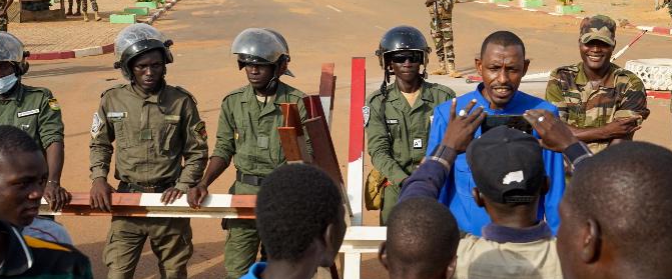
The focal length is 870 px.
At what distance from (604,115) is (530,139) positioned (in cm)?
254

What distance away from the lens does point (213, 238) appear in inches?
293

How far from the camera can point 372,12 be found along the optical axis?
97.7ft

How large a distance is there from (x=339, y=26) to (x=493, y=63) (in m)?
21.2

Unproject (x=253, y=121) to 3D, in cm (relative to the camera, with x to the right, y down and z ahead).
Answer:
(-51, -11, 547)

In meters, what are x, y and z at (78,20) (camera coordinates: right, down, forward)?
(-7.98, -3.70, 27.75)

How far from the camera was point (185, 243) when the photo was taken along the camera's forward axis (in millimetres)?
5263

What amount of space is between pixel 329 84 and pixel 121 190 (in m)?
1.47

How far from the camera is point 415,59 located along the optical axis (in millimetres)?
5805

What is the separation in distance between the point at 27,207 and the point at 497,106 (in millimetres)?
2288

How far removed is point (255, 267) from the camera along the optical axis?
253cm

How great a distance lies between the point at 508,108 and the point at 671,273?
103 inches

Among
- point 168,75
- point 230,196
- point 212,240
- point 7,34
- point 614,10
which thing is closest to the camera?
point 230,196

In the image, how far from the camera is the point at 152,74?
527 centimetres

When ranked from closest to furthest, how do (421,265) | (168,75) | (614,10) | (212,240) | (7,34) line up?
(421,265), (7,34), (212,240), (168,75), (614,10)

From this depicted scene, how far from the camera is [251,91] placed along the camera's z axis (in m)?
5.57

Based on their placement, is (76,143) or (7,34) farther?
(76,143)

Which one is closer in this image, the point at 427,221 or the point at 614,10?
the point at 427,221

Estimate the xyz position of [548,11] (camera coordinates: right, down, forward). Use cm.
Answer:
(699, -423, 2852)

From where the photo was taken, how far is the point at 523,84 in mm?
14012

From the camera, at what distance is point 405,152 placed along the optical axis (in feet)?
18.4

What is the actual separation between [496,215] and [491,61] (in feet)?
5.34
